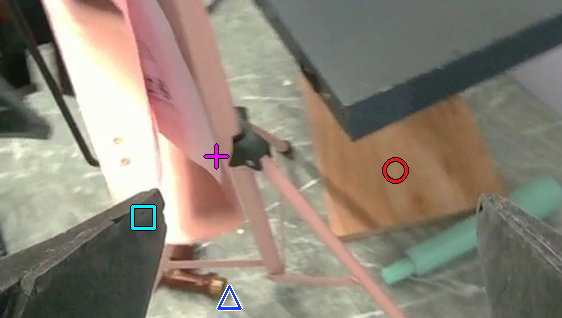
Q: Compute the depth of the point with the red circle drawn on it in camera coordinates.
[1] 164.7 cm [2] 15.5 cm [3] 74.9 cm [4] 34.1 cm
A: 3
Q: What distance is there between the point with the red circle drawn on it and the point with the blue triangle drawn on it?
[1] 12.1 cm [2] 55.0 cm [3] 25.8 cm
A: 3
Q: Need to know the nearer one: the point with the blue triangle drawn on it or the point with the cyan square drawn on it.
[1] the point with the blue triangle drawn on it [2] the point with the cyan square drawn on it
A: 2
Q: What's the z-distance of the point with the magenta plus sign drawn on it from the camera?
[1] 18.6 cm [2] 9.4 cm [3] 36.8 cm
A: 1
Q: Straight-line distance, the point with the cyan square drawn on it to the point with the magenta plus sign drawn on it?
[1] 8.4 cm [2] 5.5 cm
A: 2
